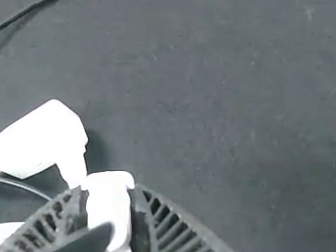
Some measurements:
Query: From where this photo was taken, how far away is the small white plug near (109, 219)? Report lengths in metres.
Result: 0.113 metres
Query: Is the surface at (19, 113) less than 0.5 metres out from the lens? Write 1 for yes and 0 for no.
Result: 1
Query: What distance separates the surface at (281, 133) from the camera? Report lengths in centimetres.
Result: 24.4 centimetres
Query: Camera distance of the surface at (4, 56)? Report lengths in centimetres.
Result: 29.6 centimetres
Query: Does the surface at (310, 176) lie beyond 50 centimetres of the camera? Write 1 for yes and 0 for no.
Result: 0
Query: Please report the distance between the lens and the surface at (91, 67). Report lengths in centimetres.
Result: 28.2 centimetres
